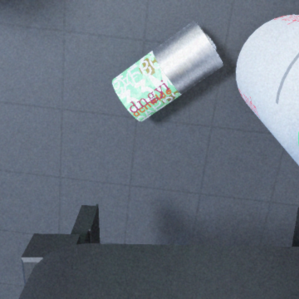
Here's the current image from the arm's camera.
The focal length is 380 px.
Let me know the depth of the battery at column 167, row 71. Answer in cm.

17.6 centimeters

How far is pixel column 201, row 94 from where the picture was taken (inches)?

8.1 inches

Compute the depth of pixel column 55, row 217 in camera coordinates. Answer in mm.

236 millimeters

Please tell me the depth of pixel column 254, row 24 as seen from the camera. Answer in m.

0.191 meters

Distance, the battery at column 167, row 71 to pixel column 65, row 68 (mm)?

61 millimeters

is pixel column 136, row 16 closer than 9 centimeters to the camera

no

